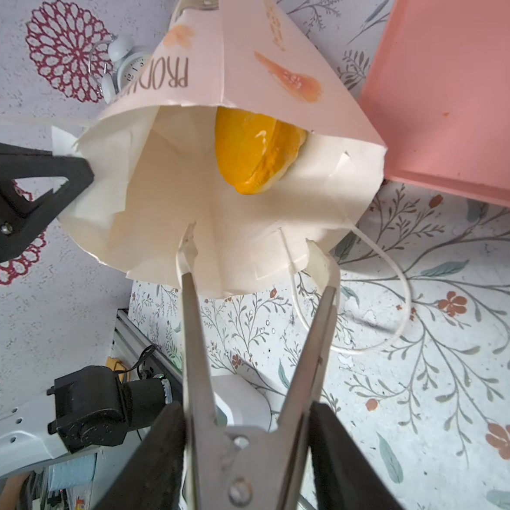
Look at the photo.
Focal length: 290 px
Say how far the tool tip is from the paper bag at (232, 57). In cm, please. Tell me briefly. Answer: Something like 16.7 cm.
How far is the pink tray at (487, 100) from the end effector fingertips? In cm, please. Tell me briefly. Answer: 23.0 cm from the fingertips.
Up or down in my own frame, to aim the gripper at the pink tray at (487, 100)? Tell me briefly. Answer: Move up.
